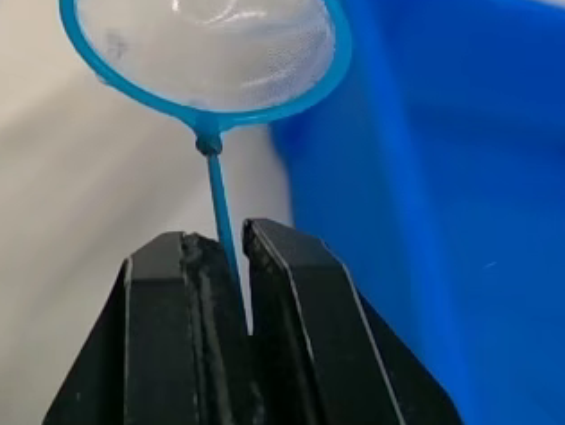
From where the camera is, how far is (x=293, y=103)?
0.165 meters

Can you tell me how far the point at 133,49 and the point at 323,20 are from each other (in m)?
0.050

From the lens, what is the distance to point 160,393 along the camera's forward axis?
0.061 metres

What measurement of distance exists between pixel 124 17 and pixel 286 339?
0.119 m

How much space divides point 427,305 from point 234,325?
11.1 cm

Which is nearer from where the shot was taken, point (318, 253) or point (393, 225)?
point (318, 253)

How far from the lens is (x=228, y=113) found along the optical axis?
161mm

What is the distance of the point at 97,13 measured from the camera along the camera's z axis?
16.3 cm

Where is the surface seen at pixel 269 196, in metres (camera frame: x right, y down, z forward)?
(-0.006, -0.006, 0.276)

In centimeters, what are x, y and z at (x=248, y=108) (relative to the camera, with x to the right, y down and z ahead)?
(-0.8, -2.4, 16.4)

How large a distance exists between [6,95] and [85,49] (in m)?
0.131

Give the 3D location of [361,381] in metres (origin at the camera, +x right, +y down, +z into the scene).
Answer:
(0.007, 0.015, 0.065)

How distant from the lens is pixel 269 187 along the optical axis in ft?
0.913

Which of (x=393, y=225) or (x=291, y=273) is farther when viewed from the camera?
(x=393, y=225)

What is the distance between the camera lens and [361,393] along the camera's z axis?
0.064m

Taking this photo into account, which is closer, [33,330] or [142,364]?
[142,364]

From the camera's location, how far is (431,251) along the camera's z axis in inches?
7.38

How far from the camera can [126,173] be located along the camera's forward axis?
10.51 inches

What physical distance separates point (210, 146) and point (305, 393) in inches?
4.24

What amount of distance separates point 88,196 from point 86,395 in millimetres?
200

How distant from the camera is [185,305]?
70 millimetres
